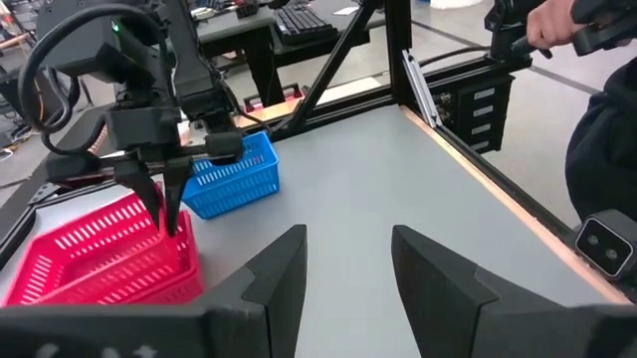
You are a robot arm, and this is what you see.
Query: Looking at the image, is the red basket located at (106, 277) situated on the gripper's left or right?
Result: For the red basket, it's left.
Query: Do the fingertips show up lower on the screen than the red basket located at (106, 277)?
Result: No.
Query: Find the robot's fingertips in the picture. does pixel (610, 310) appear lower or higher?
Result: Pixel (610, 310) is lower in the picture.
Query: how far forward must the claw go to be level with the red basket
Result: 184 mm from the fingertips.
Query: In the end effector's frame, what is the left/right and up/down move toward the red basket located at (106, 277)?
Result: The gripper should go 237 mm left and 154 mm down.
